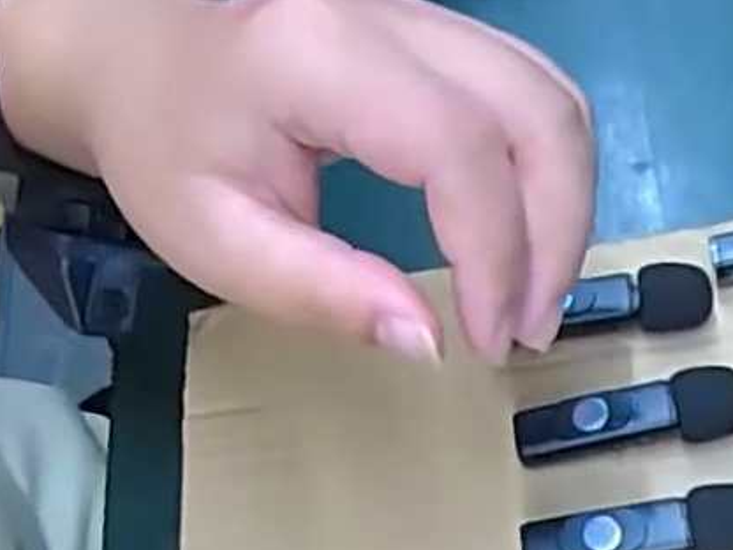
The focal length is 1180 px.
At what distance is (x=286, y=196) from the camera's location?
248mm

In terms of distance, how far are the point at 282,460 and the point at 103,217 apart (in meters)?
0.090

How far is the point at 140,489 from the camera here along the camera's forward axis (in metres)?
0.398

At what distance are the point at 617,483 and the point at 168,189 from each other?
15.9 centimetres

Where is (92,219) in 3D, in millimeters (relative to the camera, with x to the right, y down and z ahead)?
(-79, -16, 347)

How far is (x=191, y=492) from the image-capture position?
1.190 feet

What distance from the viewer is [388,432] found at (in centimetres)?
35.4

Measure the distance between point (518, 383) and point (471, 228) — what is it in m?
0.135

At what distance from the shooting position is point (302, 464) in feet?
1.169

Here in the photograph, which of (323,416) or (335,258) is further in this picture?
(323,416)

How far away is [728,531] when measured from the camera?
0.303 m

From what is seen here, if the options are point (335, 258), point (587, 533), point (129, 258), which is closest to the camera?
point (335, 258)

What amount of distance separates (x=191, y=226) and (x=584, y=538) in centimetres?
13.8

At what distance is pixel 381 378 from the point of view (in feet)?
1.191

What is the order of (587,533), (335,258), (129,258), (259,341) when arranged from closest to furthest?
(335,258), (587,533), (129,258), (259,341)

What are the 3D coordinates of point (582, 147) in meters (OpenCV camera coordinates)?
(0.044, -0.026, 0.238)

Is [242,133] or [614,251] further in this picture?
[614,251]

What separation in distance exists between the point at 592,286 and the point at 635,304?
0.013 m

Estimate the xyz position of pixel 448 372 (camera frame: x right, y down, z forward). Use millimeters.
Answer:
(25, 30, 356)

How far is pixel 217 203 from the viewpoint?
9.64 inches

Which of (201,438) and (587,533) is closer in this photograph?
(587,533)

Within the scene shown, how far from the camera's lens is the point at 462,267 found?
0.228m

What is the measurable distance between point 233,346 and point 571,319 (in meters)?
0.112
